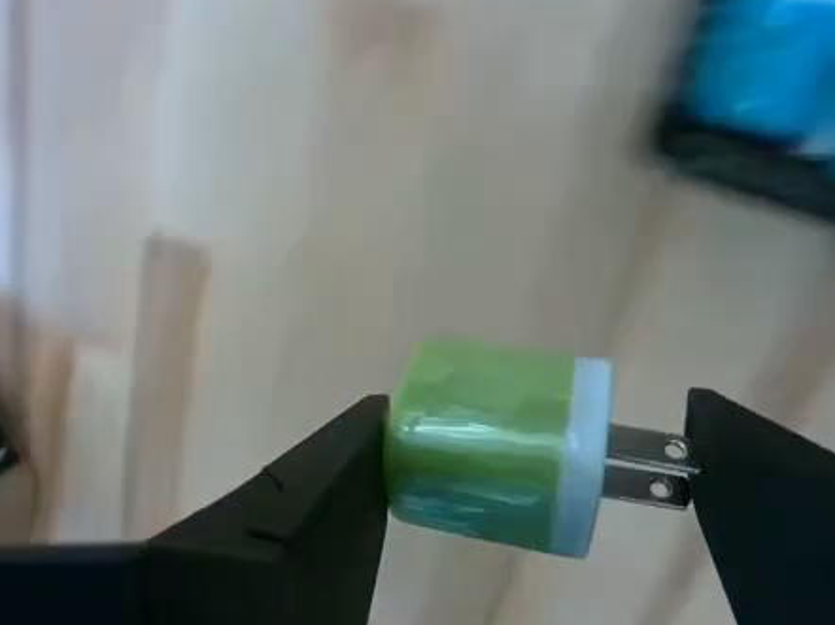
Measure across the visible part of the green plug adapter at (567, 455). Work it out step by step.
True size: about 4.8 cm
Opposite edges: (386, 430), (697, 473)
Size in pixels = sqrt((697 - 386)^2 + (473 - 430)^2) = 314 px
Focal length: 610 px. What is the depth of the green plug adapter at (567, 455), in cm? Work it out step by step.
Distance = focal length * true size / size in pixels = 610 * 4.8 / 314 = 9.3 cm
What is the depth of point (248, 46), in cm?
19.0
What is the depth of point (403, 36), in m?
0.185
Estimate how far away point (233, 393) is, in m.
0.232
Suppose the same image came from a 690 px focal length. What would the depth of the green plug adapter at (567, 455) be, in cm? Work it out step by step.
Distance = focal length * true size / size in pixels = 690 * 4.8 / 314 = 10.5 cm
